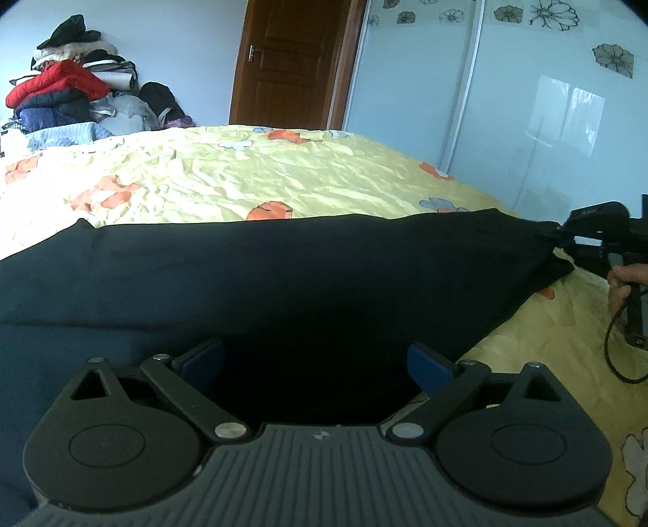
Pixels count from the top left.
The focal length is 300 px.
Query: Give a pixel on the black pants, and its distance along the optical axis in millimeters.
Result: column 284, row 276, 161 millimetres
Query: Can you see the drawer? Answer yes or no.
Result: no
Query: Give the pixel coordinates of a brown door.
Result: column 292, row 61
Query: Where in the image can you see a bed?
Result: column 284, row 174
